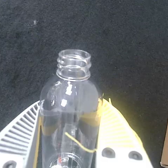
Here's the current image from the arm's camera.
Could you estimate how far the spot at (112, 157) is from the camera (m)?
0.08
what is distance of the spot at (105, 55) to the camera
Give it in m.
0.24
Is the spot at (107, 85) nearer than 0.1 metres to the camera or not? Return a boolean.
False
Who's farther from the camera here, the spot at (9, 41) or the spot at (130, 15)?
spot at (130, 15)
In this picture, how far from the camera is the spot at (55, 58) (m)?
0.23
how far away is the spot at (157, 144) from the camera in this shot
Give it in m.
0.21
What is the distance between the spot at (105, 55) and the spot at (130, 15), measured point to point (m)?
0.10
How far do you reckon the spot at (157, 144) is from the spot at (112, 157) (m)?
0.15
